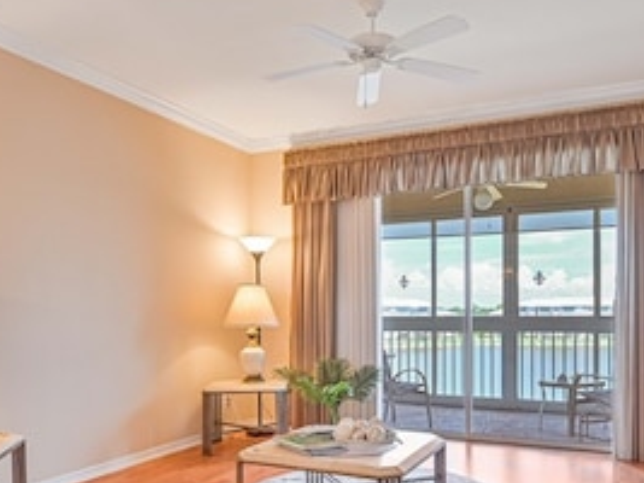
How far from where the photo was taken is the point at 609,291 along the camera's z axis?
16.4 ft

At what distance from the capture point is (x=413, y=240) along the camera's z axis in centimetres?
586

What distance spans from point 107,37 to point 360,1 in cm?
149

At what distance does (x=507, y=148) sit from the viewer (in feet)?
16.3

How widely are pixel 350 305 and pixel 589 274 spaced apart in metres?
1.98

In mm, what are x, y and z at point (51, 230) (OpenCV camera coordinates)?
(-1664, -43, 3867)

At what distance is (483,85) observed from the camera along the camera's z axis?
4.59 m

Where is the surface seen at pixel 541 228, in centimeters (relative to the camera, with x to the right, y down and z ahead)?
(185, -7, 540)

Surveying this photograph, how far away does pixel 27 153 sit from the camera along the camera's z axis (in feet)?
12.4

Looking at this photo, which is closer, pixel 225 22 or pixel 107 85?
pixel 225 22

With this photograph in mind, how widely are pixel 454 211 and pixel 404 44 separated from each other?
2756mm

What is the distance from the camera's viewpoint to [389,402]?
5596mm

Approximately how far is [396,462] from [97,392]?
232 centimetres

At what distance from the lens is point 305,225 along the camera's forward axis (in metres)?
5.65

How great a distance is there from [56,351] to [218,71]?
207cm

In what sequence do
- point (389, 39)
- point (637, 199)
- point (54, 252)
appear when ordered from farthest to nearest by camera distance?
point (637, 199)
point (54, 252)
point (389, 39)

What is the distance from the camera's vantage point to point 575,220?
5226 mm

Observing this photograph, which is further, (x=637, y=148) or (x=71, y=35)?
(x=637, y=148)

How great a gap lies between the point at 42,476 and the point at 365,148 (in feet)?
11.6

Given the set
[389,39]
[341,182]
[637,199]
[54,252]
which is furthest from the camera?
[341,182]

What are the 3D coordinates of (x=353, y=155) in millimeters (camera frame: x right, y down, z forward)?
(262, -693, 5534)

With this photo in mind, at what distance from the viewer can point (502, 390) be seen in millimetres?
5695

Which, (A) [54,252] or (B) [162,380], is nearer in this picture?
(A) [54,252]
